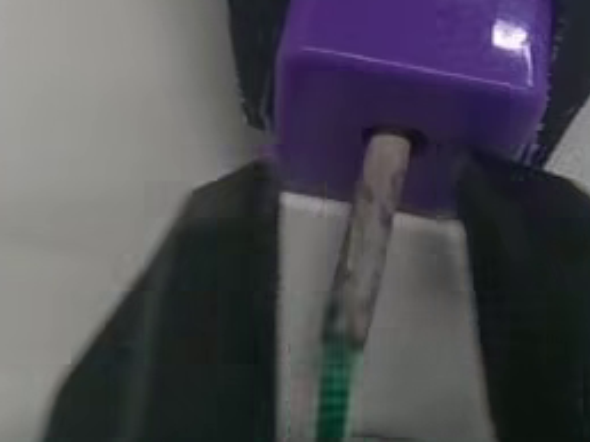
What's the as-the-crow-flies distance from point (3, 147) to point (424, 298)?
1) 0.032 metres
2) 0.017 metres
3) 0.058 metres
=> 3
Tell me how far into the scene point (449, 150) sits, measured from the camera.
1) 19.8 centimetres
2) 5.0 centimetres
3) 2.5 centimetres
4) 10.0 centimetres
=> 4
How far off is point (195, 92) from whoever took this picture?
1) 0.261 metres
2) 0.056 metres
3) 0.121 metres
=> 3
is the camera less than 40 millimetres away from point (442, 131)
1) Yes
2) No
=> 2
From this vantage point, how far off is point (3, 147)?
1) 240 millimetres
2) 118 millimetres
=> 2
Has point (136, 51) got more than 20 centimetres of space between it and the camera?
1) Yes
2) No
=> 2
